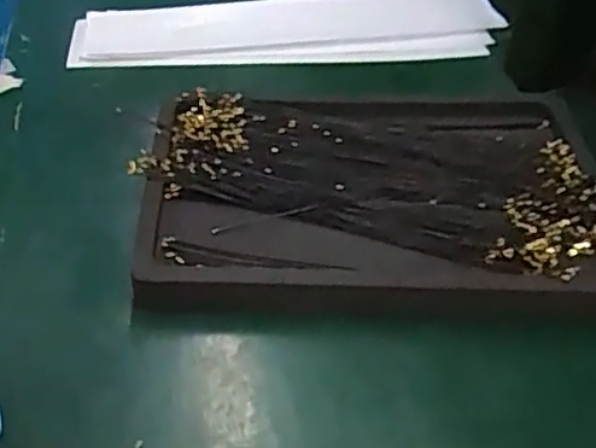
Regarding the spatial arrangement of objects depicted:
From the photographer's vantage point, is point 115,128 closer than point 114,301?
No

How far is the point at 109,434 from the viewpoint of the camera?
0.31 meters

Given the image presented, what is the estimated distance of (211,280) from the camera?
1.122 feet

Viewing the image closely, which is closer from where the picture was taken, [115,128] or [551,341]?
[551,341]

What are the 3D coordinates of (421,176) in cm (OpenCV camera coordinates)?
(6.8, -2.6, 40.4)

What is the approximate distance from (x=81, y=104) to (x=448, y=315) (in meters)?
0.28

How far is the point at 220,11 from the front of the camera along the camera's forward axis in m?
0.55

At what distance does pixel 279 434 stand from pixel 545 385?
0.12 meters

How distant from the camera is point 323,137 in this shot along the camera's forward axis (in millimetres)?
421

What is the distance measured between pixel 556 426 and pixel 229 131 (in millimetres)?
227

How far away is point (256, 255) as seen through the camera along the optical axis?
0.36 m

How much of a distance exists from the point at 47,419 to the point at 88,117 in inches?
8.63

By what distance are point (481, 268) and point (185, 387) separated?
0.503 ft

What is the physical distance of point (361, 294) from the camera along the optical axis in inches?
13.59

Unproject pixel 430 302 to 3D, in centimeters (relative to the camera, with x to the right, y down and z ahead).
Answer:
(6.1, 3.6, 34.7)

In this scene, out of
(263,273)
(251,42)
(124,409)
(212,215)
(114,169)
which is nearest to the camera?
(124,409)

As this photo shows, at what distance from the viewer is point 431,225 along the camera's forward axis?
0.38 meters

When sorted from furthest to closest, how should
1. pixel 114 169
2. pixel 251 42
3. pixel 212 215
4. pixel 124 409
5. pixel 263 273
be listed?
pixel 251 42, pixel 114 169, pixel 212 215, pixel 263 273, pixel 124 409

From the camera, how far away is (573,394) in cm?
33.1

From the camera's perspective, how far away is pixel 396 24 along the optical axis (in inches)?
20.78

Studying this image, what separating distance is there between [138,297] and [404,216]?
14.4 cm

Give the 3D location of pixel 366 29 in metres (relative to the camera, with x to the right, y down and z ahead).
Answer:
(0.050, -0.143, 0.525)

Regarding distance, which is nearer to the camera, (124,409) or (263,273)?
(124,409)
